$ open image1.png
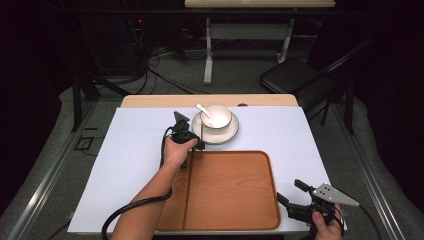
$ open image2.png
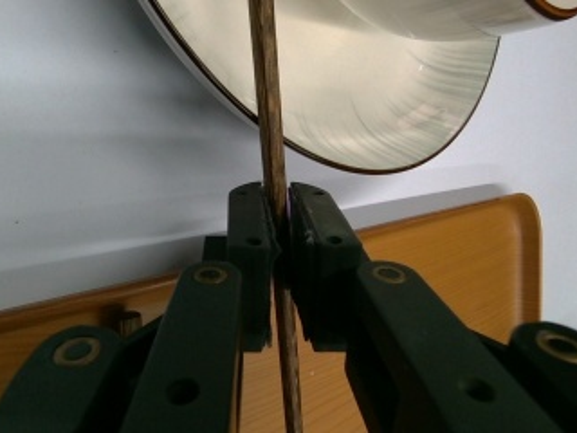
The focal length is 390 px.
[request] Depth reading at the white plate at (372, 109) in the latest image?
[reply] I'd estimate 15.0 cm.
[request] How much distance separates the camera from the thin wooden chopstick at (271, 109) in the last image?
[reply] 8.6 cm, roughly.
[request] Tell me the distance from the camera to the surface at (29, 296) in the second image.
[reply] 9.0 cm from the camera.
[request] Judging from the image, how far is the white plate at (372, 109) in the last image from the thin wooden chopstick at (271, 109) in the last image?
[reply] Roughly 7.5 cm.
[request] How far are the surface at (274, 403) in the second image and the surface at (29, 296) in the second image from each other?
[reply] Just about 8.7 cm.
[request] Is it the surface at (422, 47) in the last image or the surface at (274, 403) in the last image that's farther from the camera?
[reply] The surface at (422, 47) in the last image lies farther out.
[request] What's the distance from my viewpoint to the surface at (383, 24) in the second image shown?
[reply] About 11.4 cm.
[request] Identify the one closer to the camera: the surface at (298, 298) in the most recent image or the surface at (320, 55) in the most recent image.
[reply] The surface at (298, 298) in the most recent image, by the look of it.
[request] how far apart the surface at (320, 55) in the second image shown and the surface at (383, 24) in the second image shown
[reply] 3.0 cm
